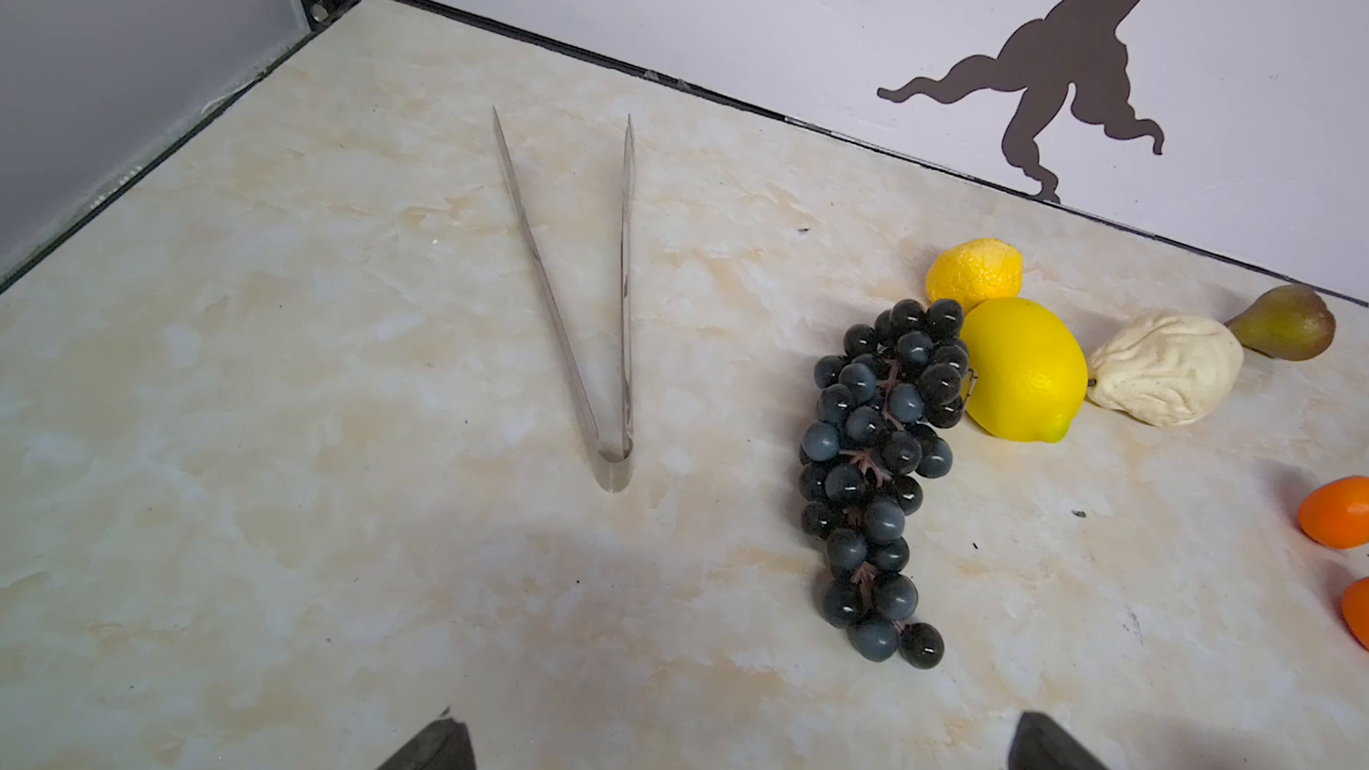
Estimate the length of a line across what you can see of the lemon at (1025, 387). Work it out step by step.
Real size ≈ 7.2 cm
Opposite edges: (1021, 299), (1029, 441)
Apparent size = √((1029 - 1021)² + (441 - 299)²) = 142 px
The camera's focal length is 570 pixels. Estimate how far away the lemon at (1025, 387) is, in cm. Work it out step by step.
Distance from the camera = focal length · real size / apparent size = 570 · 7.2 / 142 = 28.9 cm
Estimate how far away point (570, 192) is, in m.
0.368
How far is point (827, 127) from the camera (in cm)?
50.9
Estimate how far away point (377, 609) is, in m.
0.219
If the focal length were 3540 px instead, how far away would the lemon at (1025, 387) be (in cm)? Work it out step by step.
Distance from the camera = focal length · real size / apparent size = 3540 · 7.2 / 142 = 179.5 cm
